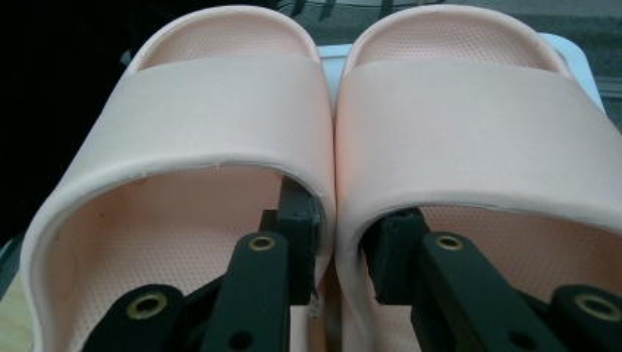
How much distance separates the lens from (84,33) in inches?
47.96

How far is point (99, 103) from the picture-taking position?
1321 mm

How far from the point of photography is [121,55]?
139.7 cm

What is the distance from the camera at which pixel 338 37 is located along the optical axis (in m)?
1.583

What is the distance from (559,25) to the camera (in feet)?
4.440

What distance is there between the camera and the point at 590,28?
1322 millimetres
